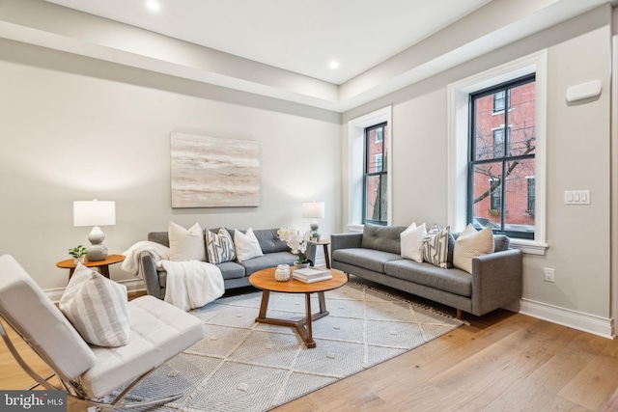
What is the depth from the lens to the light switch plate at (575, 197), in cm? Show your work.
Edge pixels: (563, 197), (590, 197)
Physical size across the line of sight ~ 23.7 cm
Apparent size = 590 - 563 = 27 px
Focal length ~ 300 px
Depth = focal length * physical size / apparent size = 300 * 23.7 / 27 = 263.3 cm
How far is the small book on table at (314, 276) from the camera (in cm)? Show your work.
Edge pixels: (292, 275), (332, 275)
Physical size across the line of sight ~ 35.5 cm
Apparent size = 332 - 292 = 40 px
Depth = focal length * physical size / apparent size = 300 * 35.5 / 40 = 266.2 cm
